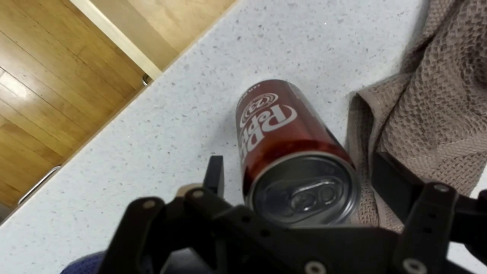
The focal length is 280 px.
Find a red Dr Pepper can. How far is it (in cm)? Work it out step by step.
Position in the image: (301, 187)
Endpoints: (240, 157), (342, 147)
Span in pixels = √((342 − 240)² + (157 − 147)²) = 102 px
Actual span ≈ 5.0 cm
Distance from the camera = focal length × actual span ÷ span in pixels = 280 × 5.0 ÷ 102 = 13.7 cm
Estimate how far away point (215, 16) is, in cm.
32.4
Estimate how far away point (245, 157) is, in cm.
14.1
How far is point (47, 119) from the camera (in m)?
1.139
